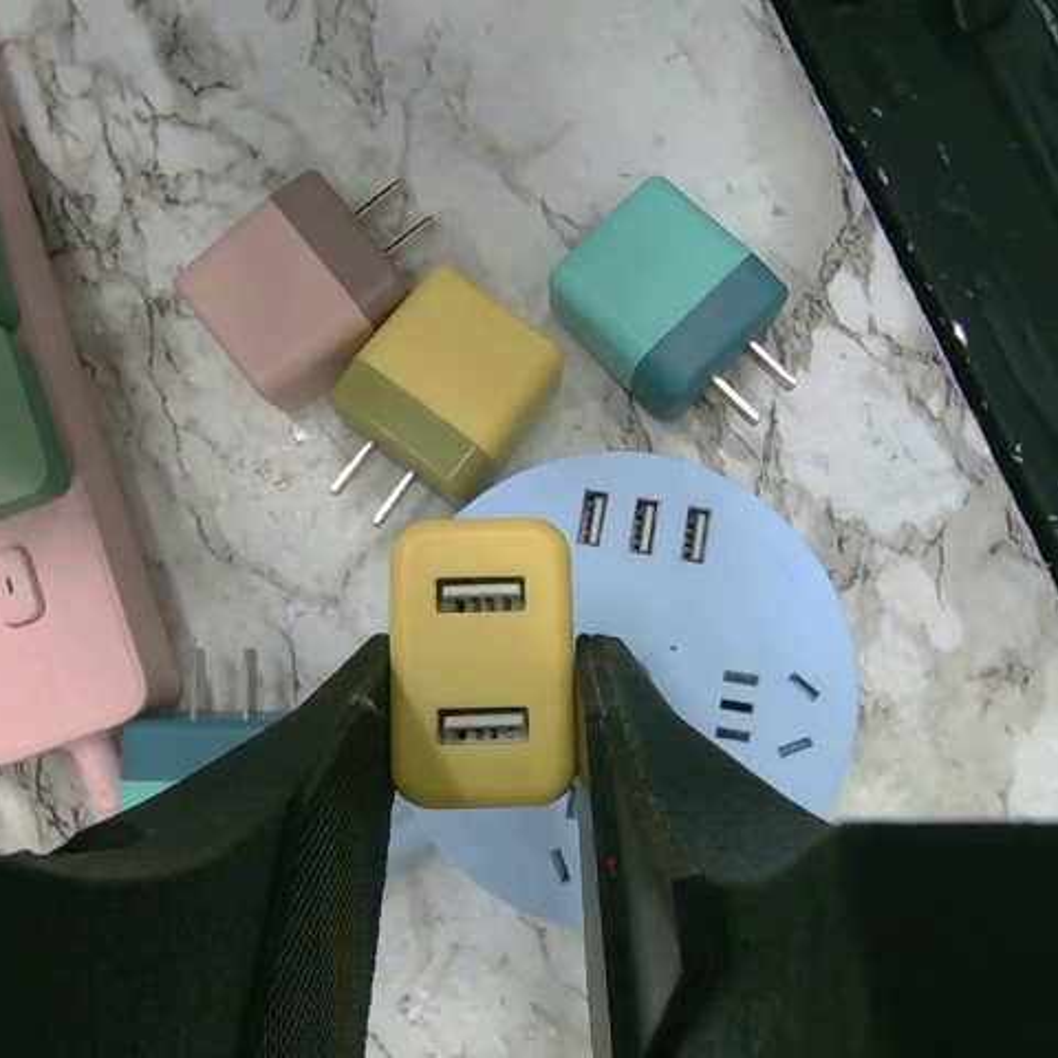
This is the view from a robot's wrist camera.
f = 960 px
Seen from the camera, does reaching the pink power strip from its right put the hand between the teal plug near (668,298) and the pink power strip?
Answer:
Yes
A rope from the camera is just long enough to reach the teal plug near (668,298). Would it reach the yellow plug near (479,571) too?
Answer:
Yes
If the pink power strip slid into the round blue socket hub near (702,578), which way would the round blue socket hub get knocked from the camera's view, right or left?
Answer:
Right
Which vertical edge of the picture, right or left, is nearest to the round blue socket hub?
Answer:
Right
